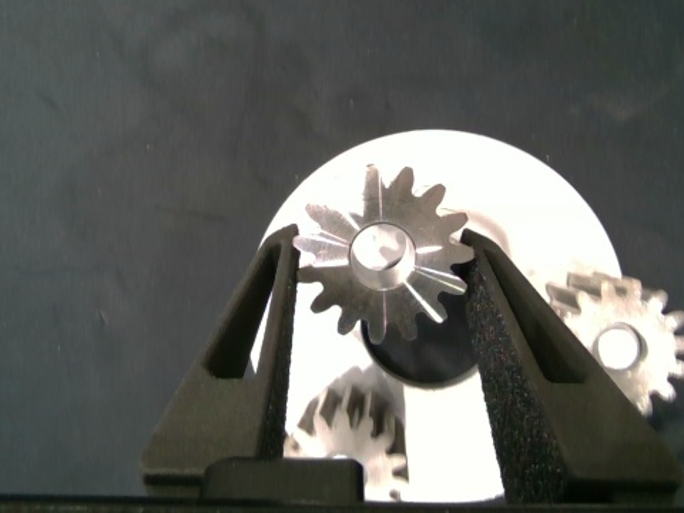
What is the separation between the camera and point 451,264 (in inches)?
4.31

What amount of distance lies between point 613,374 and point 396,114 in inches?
4.48

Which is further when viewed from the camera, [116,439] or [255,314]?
[116,439]

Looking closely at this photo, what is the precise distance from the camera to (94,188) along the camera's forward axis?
186 mm

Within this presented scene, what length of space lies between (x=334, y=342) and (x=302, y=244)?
7.4 cm

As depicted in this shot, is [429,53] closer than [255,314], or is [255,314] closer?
[255,314]

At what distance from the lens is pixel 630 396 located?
0.451 feet

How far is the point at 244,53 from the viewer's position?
0.586 ft

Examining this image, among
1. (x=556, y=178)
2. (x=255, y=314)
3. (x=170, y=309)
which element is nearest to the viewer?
(x=255, y=314)

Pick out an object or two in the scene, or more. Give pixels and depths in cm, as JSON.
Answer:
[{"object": "small silvery planetary gear", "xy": [382, 260], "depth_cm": 11.0}, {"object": "white disc", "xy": [533, 185], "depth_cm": 16.7}]

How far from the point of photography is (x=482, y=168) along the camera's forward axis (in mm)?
168

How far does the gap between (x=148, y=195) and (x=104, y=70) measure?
53 mm

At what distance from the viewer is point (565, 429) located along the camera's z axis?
7.0cm

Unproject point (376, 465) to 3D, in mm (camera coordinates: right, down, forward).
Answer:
(11, 65, 145)

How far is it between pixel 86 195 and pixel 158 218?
3.2 cm

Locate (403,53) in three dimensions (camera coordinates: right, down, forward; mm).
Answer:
(23, -77, 174)

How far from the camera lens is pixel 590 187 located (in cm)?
17.0

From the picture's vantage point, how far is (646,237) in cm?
16.9
